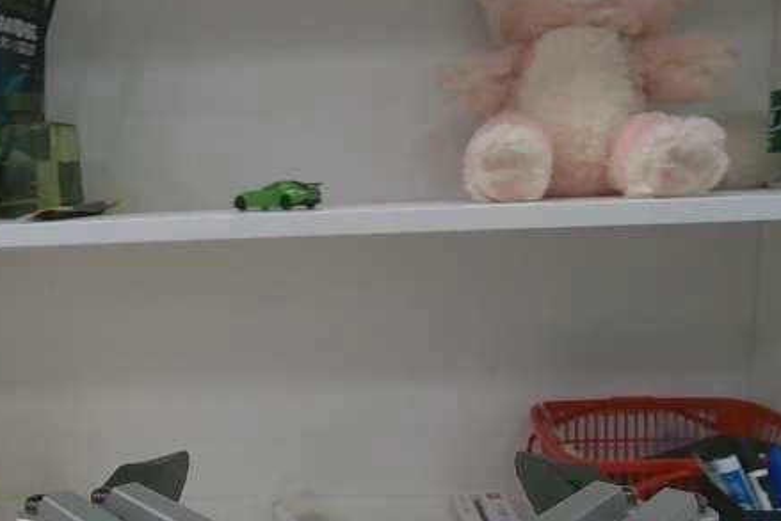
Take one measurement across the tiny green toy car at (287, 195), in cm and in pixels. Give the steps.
Real size: about 7.8 cm
Edges: (235, 195), (321, 195)
Size in the image = 321 - 235 = 86 px
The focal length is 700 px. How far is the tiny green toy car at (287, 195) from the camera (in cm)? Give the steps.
Distance = focal length * real size / size in the image = 700 * 7.8 / 86 = 63.5 cm
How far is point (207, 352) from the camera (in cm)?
80.9
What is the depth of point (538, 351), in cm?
78.3
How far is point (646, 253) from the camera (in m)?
0.76
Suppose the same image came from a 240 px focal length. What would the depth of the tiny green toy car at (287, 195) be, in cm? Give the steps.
Distance = focal length * real size / size in the image = 240 * 7.8 / 86 = 21.8 cm
